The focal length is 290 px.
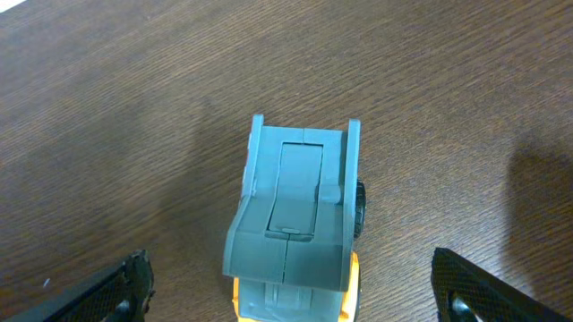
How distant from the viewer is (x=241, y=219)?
111mm

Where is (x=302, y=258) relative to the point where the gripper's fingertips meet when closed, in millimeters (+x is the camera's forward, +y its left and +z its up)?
(6, -7, 1)

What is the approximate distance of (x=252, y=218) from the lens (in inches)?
4.38

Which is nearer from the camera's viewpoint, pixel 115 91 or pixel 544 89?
pixel 544 89

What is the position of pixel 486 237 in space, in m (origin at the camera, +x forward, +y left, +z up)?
(0.163, -0.115, -0.044)

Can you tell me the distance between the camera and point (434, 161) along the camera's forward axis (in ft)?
0.58

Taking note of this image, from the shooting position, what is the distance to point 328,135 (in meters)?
0.12

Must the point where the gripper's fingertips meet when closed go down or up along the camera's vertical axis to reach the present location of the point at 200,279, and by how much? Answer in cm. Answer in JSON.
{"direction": "down", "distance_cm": 3.8}

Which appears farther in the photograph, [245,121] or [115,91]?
[115,91]

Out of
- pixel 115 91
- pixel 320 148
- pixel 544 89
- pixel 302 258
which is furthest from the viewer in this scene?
pixel 115 91

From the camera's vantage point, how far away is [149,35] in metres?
0.23

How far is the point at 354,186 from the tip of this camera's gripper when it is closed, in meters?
0.04

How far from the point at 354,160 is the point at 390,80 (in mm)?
101

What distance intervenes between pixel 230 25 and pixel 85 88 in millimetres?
124

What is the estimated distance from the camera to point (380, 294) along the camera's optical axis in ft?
0.53

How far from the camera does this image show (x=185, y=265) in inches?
7.09

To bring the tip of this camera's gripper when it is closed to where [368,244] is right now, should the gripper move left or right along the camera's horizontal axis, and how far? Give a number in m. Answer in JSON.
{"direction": "right", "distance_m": 0.050}

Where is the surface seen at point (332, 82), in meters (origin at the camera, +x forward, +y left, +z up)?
(0.199, -0.033, 0.053)

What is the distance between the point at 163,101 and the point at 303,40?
111 mm

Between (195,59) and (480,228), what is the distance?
8.63 inches

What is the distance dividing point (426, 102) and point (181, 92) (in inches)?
6.69

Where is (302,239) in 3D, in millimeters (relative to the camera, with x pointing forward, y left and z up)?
(105, -7, -29)

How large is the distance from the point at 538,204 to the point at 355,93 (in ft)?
0.40

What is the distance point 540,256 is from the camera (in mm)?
157

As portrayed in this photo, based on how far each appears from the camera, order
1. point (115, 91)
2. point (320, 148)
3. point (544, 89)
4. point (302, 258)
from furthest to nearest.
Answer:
1. point (115, 91)
2. point (544, 89)
3. point (320, 148)
4. point (302, 258)

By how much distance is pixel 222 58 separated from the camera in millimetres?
215

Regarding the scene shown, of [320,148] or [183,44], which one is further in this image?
[183,44]
